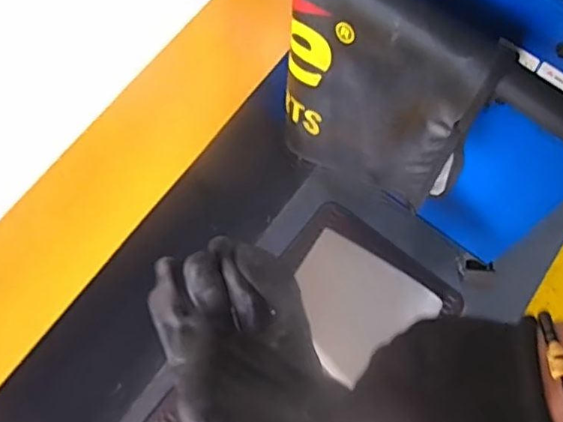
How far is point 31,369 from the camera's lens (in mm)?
1516

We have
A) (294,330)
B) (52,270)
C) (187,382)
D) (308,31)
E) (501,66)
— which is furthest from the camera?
(52,270)

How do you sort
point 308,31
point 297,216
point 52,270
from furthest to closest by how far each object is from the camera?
point 297,216
point 52,270
point 308,31

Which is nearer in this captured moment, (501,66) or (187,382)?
(187,382)

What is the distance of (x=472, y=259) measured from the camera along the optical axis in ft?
4.05

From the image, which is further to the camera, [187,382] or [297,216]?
[297,216]

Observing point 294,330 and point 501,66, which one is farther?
point 501,66

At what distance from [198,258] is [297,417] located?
11.5 cm

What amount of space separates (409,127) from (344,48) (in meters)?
0.11

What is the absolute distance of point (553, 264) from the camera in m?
1.35

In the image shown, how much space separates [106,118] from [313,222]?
1.224 ft

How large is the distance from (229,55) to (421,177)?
14.07 inches

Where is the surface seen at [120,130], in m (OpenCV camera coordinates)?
(-0.215, -0.111, 0.842)

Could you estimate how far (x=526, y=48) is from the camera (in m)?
0.59

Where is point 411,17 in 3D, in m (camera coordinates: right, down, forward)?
(0.120, -0.180, 0.534)

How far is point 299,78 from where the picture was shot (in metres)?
0.69

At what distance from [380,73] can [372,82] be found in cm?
1.8

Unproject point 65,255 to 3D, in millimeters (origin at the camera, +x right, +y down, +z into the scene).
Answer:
(-276, 55, 829)

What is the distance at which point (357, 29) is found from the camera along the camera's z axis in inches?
22.61

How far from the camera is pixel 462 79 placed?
0.53 m

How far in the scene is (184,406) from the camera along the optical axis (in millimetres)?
343

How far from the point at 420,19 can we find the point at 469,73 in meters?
0.07

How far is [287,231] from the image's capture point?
1.42 meters
